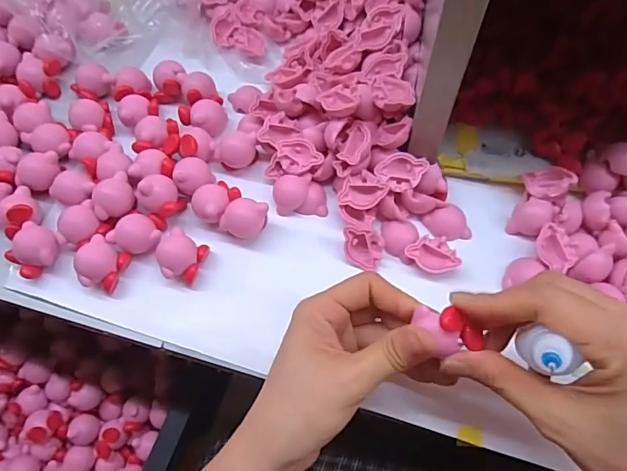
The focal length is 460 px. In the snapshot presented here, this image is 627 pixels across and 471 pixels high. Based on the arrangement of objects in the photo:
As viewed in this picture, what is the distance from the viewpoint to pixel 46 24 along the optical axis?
1.401 feet

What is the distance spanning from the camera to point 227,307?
1.131 ft

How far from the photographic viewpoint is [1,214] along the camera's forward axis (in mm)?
346

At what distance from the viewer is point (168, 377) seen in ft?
1.690

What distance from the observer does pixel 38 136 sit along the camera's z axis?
37.8 centimetres

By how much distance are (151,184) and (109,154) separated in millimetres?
57

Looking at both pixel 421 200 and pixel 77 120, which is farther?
pixel 77 120

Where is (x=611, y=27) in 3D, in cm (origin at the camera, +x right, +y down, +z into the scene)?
(24.6, -17.2, 38.4)

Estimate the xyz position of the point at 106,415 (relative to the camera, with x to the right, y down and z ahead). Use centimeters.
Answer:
(-21.6, 18.8, 48.5)

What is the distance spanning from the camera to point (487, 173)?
0.364m

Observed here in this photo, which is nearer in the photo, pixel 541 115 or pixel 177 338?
pixel 177 338

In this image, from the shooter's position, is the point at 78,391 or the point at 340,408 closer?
the point at 340,408

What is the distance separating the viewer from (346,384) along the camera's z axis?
0.239 metres

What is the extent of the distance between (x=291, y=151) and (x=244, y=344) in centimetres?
15.0

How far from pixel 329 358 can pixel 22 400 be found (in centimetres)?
39.5

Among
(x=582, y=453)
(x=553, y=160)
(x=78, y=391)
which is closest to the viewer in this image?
(x=582, y=453)

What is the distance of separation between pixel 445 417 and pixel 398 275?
0.329ft

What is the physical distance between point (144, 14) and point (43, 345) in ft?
1.161

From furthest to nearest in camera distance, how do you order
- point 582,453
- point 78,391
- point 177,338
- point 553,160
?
point 78,391 > point 553,160 > point 177,338 > point 582,453

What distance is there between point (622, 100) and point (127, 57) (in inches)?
16.79

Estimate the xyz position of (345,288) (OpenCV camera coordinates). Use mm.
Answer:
(18, 31, 268)

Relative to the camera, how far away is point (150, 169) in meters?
0.360

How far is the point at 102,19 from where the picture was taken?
0.440 m
